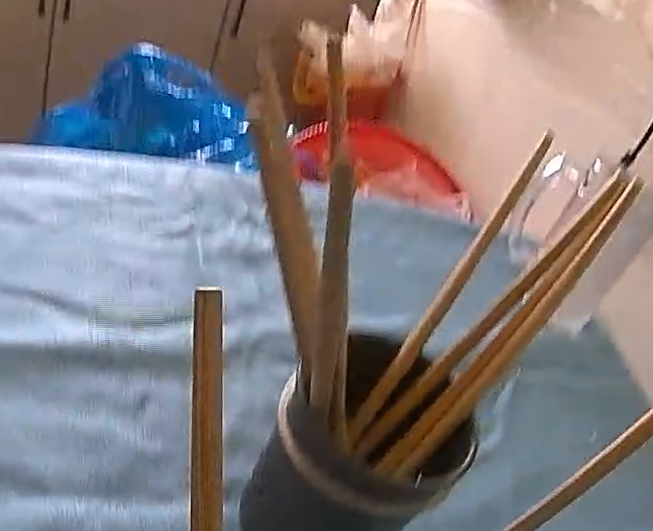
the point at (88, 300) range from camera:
36.4 cm
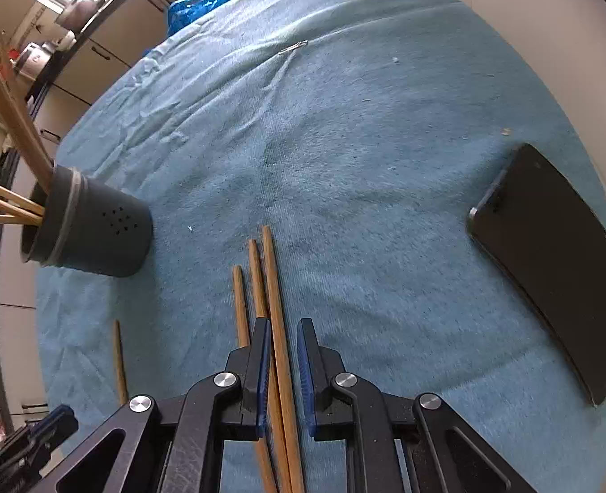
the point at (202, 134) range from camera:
21.3 cm
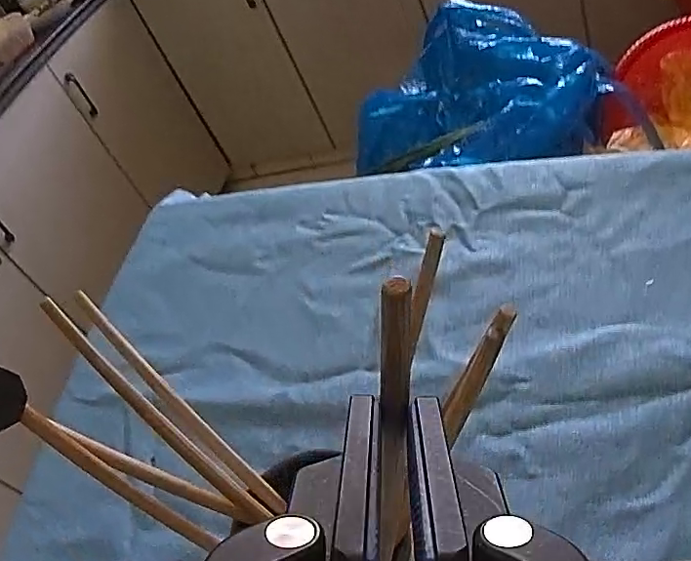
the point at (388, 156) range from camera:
77.9 cm
